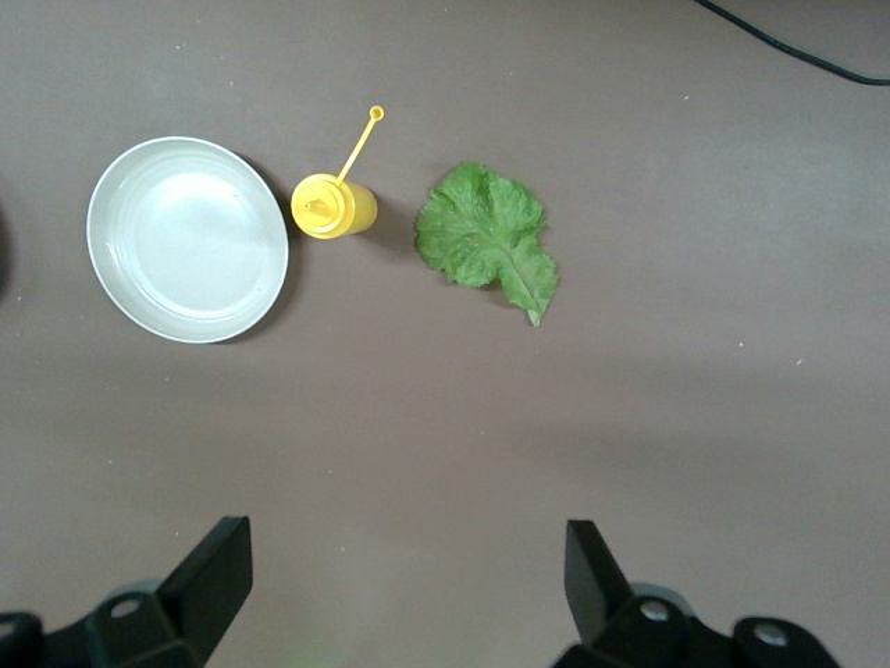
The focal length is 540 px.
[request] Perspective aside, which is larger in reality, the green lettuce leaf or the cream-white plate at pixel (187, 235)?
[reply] The cream-white plate.
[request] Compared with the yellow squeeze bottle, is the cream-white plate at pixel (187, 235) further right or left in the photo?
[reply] Left.
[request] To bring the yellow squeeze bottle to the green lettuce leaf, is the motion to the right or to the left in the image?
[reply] Right.
